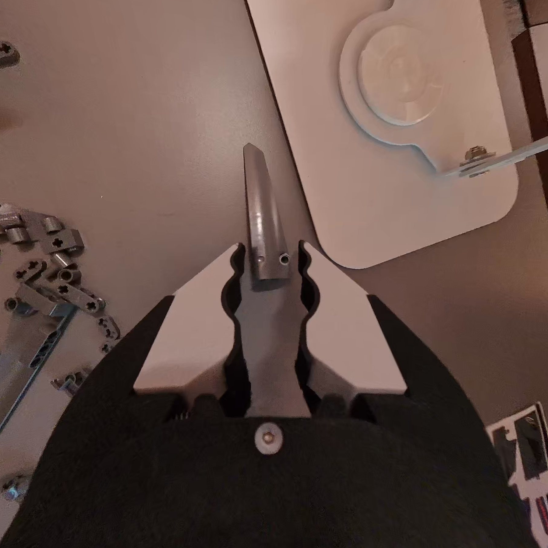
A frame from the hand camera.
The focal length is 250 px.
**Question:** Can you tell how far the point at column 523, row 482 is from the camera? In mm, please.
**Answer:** Approx. 211 millimeters.

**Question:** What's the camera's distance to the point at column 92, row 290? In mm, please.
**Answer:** Approx. 140 millimeters.

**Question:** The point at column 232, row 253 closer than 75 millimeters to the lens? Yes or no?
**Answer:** No.

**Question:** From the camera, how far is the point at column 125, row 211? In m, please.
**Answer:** Approx. 0.14 meters.

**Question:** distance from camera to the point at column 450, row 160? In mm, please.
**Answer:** Approx. 173 millimeters.

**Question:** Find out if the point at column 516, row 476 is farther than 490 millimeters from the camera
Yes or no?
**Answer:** No.

